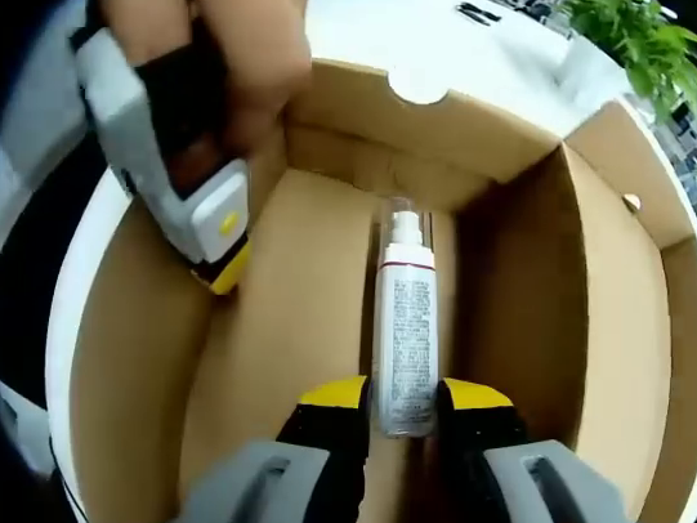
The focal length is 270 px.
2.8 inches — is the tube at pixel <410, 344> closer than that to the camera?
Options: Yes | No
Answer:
No
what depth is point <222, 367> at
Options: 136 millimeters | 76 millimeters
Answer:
136 millimeters
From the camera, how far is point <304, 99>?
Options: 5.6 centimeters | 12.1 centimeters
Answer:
12.1 centimeters
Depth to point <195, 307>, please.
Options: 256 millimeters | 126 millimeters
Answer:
126 millimeters
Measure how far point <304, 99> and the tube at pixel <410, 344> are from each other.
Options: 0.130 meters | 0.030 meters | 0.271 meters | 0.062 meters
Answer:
0.130 meters
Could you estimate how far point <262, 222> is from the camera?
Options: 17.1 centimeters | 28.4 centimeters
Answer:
17.1 centimeters
